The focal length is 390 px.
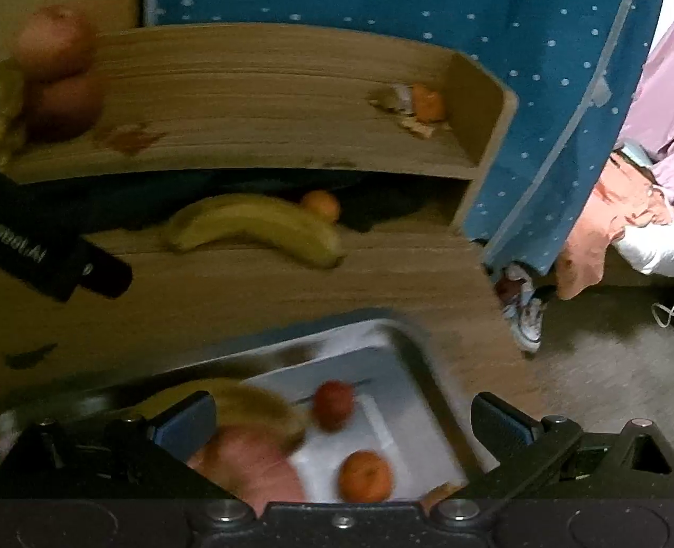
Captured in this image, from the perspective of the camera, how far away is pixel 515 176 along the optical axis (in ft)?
1.350

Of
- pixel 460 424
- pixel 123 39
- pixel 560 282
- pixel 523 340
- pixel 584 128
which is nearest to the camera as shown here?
pixel 460 424

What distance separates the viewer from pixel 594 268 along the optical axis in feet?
3.137

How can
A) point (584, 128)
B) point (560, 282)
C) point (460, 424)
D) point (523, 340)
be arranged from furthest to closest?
point (523, 340)
point (560, 282)
point (584, 128)
point (460, 424)

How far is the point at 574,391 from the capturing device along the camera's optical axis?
111.4 cm

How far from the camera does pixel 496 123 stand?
276 millimetres

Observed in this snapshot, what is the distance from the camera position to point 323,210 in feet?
1.001

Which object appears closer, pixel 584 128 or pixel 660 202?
pixel 584 128

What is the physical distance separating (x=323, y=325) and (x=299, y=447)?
7.8 centimetres

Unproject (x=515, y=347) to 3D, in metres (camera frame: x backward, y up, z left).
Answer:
(-0.274, -0.054, -0.135)

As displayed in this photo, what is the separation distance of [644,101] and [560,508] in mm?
2506

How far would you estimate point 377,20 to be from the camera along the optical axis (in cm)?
31.3

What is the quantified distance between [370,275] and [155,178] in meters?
0.183

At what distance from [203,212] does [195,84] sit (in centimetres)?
13.1

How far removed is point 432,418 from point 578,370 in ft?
4.111

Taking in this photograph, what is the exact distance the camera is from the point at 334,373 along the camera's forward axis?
24.0 cm

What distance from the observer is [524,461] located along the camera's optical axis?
68 mm

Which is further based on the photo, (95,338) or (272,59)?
(272,59)

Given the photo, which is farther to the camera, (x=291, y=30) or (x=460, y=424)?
(x=291, y=30)

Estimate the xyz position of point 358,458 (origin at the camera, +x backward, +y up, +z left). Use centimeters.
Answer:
(-18.6, -9.4, -1.1)

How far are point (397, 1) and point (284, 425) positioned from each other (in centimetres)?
35.2

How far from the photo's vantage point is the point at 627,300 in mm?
1431

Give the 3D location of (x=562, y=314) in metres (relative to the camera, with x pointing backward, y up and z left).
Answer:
(-1.320, -0.143, -0.853)
